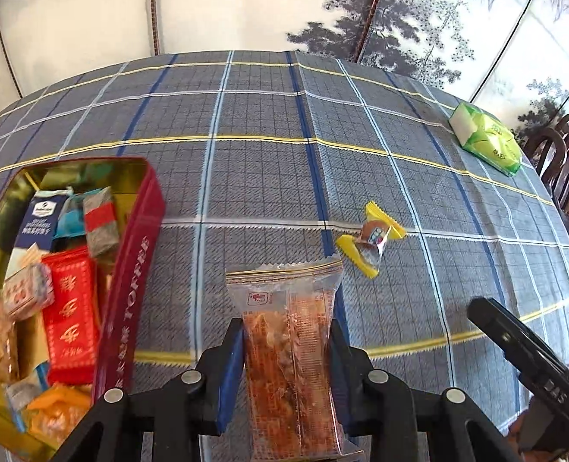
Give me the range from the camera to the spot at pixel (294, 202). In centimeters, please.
23.6 centimeters

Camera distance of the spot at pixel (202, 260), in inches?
7.7 inches

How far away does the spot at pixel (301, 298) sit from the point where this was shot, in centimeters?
11.0 centimeters

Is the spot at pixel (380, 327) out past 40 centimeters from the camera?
Nope

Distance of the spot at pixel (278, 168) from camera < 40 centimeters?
Yep

